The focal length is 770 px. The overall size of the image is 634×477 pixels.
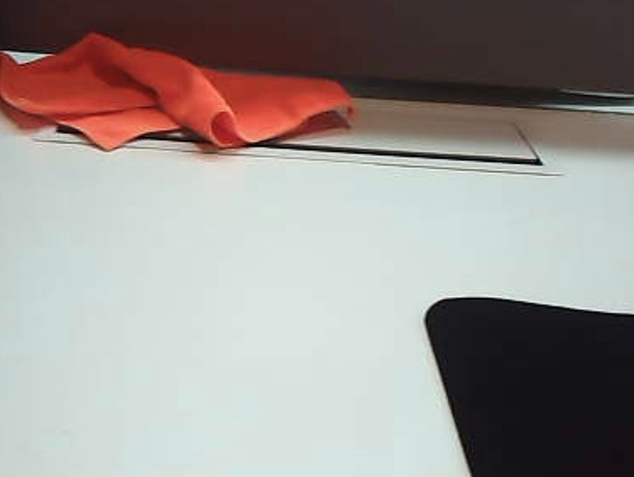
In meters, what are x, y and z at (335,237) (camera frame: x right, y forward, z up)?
(0.011, 0.479, 0.000)

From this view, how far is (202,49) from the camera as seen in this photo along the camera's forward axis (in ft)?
2.276

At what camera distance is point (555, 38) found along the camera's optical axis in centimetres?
69.5

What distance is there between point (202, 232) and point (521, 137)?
0.322 meters

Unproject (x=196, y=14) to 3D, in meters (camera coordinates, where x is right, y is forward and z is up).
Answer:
(-0.104, 0.678, 0.193)

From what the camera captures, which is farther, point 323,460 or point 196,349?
point 196,349

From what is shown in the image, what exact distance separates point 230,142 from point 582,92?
339mm

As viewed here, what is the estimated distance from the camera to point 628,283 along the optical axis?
1.513 ft

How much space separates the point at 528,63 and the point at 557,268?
0.296 m

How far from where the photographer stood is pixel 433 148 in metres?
0.628

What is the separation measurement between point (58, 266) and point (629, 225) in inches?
14.59

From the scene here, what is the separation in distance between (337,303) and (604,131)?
1.287 feet

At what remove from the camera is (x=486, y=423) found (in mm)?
332

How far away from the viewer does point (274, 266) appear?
0.440 m

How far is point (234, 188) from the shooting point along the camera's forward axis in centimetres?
53.0

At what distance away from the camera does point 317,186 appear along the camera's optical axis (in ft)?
1.788

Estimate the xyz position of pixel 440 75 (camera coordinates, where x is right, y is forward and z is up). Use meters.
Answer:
(0.110, 0.710, 0.145)

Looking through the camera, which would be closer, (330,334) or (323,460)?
(323,460)

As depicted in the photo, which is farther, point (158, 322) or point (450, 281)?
point (450, 281)

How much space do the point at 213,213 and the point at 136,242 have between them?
0.203 feet

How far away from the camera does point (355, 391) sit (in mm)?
348

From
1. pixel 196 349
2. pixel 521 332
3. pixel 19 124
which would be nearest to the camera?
pixel 196 349

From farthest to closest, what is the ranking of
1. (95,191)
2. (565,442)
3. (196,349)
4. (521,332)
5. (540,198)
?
1. (540,198)
2. (95,191)
3. (521,332)
4. (196,349)
5. (565,442)
